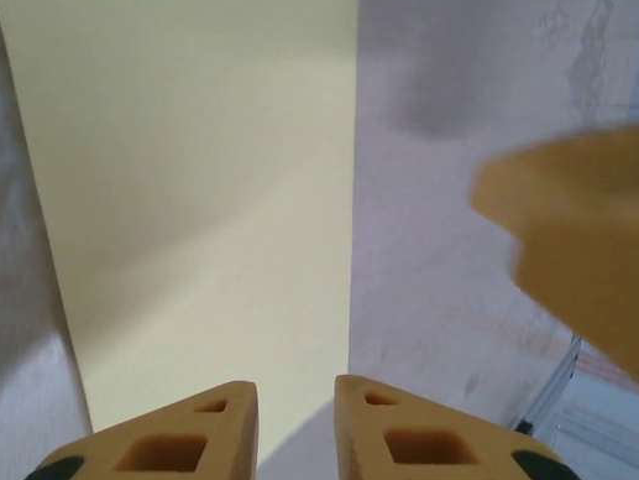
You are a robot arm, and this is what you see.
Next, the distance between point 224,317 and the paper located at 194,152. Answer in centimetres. 4.7
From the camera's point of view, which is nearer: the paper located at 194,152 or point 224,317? paper located at 194,152
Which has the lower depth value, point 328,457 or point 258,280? point 258,280
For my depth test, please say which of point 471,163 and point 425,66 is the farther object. point 471,163
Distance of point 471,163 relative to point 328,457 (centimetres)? 14.7
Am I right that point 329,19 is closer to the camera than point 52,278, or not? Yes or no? no
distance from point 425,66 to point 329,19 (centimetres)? 5.8
